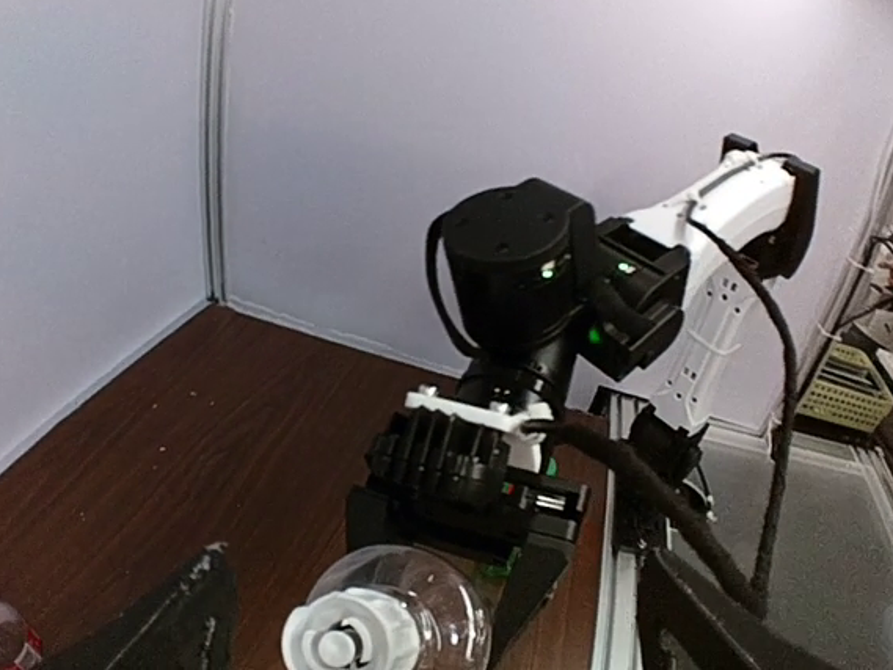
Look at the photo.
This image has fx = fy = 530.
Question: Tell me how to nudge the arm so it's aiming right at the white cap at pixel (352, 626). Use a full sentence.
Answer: The horizontal and vertical correction to target the white cap at pixel (352, 626) is 2 centimetres to the left and 3 centimetres down.

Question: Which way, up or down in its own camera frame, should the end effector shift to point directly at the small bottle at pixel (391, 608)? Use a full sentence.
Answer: To face the small bottle at pixel (391, 608) head-on, the arm should shift in its camera frame down.

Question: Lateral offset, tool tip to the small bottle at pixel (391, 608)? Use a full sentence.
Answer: The lateral offset of the small bottle at pixel (391, 608) from the gripper fingertips is 1 centimetre to the left.

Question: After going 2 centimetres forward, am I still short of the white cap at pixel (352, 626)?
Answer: No.

